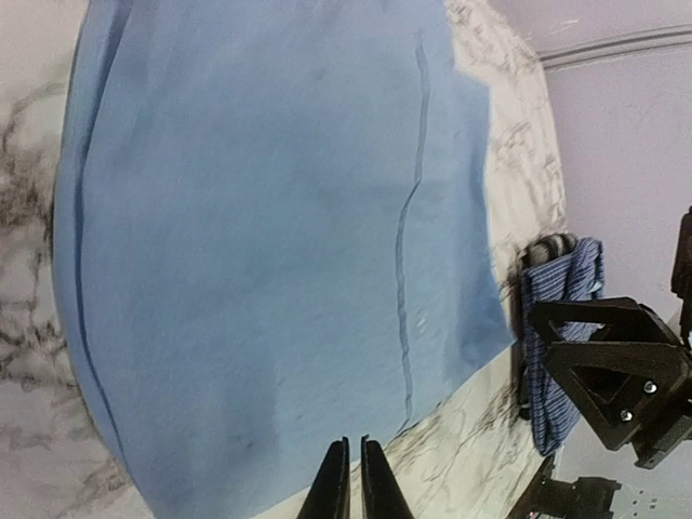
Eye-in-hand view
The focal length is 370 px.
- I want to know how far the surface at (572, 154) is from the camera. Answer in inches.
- 23.1 inches
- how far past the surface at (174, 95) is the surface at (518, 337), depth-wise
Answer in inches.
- 9.6 inches
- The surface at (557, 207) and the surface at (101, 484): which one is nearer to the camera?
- the surface at (101, 484)
